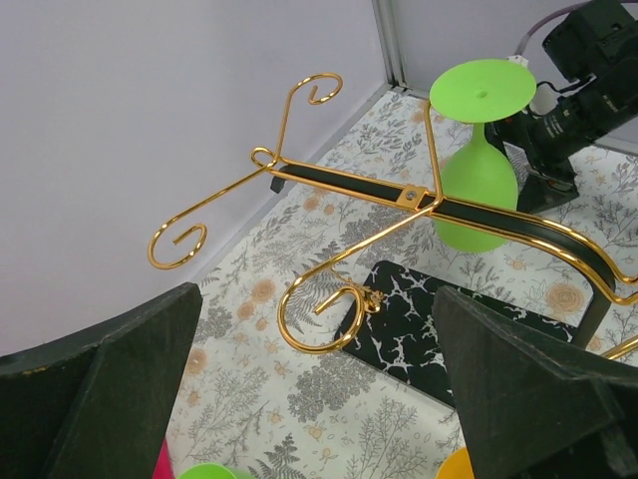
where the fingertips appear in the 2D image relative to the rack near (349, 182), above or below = below
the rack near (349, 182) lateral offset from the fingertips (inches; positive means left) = -1.0
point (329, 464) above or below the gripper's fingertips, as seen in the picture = below
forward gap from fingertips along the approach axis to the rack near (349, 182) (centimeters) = 14.9
